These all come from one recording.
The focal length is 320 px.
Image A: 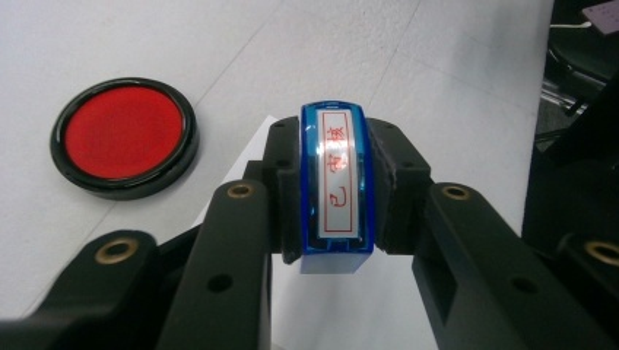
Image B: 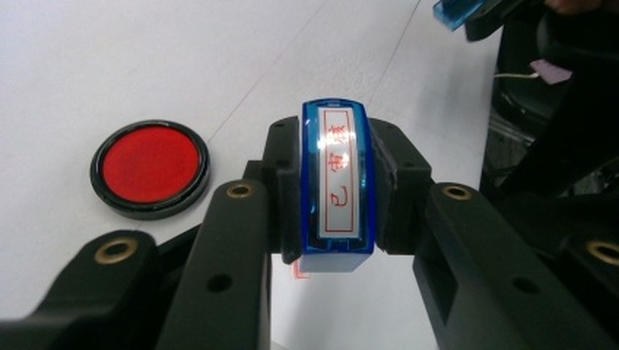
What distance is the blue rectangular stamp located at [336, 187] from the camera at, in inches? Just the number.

3.3

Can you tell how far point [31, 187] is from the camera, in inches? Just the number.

7.4

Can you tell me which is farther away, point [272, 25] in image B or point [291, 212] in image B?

point [272, 25] in image B

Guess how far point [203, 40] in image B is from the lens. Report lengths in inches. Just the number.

11.1

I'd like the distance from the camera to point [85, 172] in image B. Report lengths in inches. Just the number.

7.8

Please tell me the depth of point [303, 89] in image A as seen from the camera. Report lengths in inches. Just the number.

7.9

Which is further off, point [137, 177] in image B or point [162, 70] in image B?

point [162, 70] in image B

